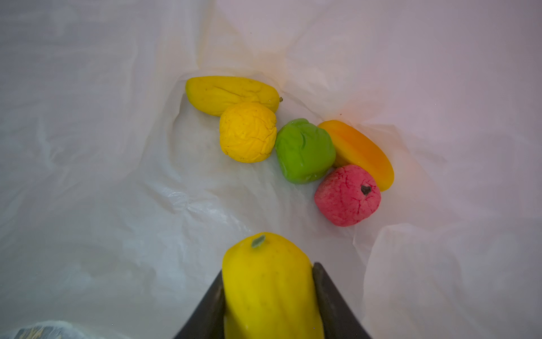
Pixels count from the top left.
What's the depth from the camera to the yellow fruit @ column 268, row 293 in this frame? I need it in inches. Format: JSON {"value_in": 2.8}
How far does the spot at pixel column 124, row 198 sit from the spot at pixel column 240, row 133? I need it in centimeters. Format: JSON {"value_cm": 14.0}
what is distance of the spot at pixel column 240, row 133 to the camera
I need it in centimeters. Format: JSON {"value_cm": 20.1}
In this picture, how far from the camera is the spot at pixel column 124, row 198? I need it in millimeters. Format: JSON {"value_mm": 204}
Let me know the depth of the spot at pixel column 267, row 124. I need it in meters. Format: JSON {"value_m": 0.214}
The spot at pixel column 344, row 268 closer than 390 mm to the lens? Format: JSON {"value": true}
